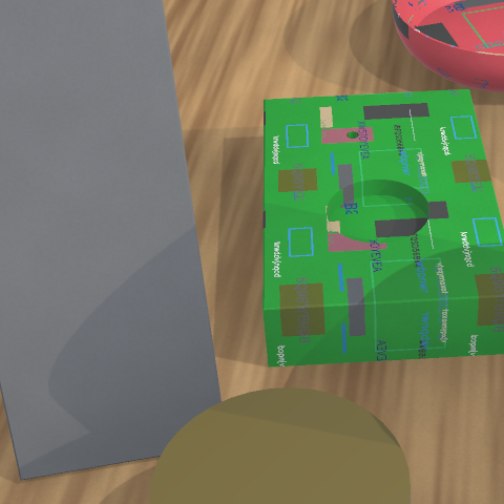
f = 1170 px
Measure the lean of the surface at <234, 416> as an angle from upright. roughly 90 deg
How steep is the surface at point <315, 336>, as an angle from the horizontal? roughly 90 deg
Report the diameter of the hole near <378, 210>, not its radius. roughly 3.2 cm
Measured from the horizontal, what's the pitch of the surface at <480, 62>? roughly 86 deg
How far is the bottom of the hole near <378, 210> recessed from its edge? roughly 0.6 cm
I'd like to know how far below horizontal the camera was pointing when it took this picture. roughly 40 deg
